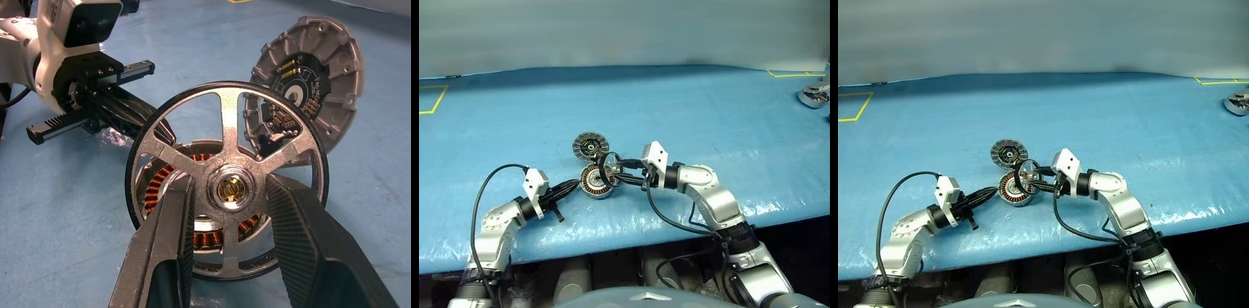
Looking through the camera, the spoked rotor seen at (174, 154) is about 98 mm away.
The distance separating the spoked rotor seen at (174, 154) and point (43, 140) is roughly 137 mm.
Point (93, 33) has a depth from the camera of 185 mm.
